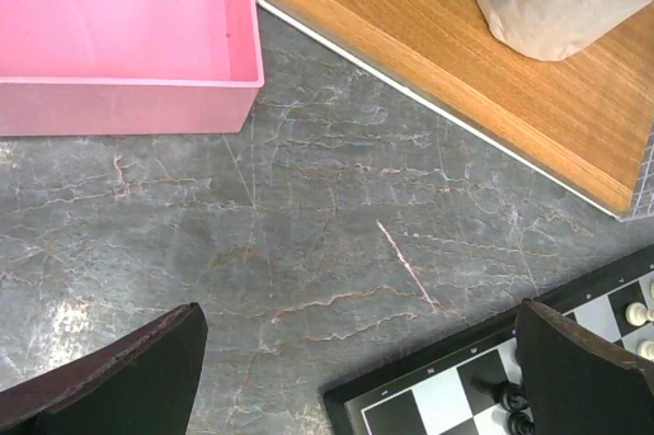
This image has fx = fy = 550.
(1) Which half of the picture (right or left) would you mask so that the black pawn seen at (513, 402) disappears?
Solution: right
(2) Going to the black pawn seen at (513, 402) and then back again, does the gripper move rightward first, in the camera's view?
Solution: yes
